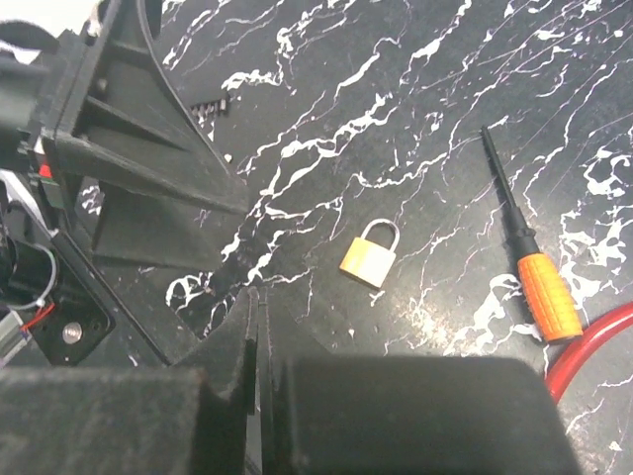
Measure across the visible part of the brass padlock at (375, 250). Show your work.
Physical size ≈ 3.6 cm
Endpoints: (354, 239), (394, 260)
Size in the image = √((394 − 354)² + (260 − 239)²) = 45 px
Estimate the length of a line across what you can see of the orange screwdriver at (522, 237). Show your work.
Physical size ≈ 16.3 cm
Endpoints: (485, 151), (566, 339)
Size in the image = √((566 − 485)² + (339 − 151)²) = 205 px
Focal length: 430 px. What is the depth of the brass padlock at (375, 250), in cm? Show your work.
Depth = focal length × physical size ÷ size in the image = 430 × 3.6 ÷ 45 = 34.4 cm
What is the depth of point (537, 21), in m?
0.389
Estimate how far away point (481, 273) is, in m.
0.336
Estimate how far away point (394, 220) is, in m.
0.366
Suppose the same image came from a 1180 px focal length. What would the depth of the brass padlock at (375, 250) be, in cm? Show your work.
Depth = focal length × physical size ÷ size in the image = 1180 × 3.6 ÷ 45 = 94.4 cm
